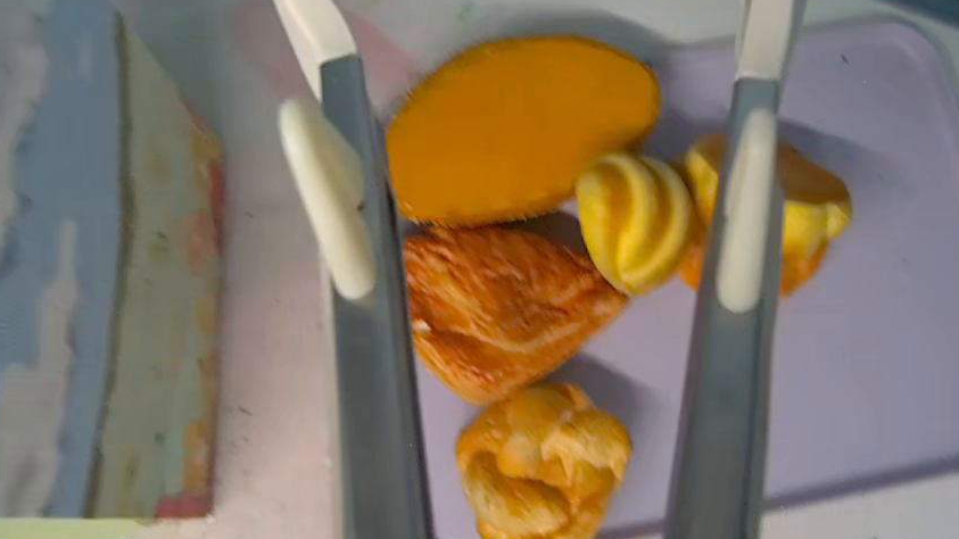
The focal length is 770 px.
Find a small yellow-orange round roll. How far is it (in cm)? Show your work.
Position in the image: (543, 452)
Edge pixels: (475, 419), (602, 521)
Apparent span = √((602 - 475)² + (521 - 419)²) = 163 px
True span ≈ 8.0 cm
Depth = focal length · true span / apparent span = 770 · 8.0 / 163 = 37.8 cm
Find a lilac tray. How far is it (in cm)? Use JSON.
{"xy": [915, 366], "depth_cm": 46.0}
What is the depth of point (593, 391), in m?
0.451
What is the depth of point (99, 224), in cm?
30.7
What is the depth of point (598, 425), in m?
0.404
